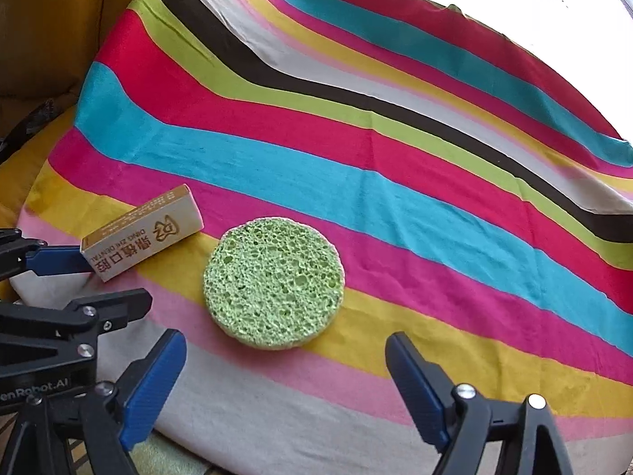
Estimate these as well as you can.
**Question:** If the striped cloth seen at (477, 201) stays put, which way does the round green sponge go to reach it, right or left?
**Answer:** Right

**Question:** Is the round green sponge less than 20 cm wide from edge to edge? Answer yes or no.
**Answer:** Yes

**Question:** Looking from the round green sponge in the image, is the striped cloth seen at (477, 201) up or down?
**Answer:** Up

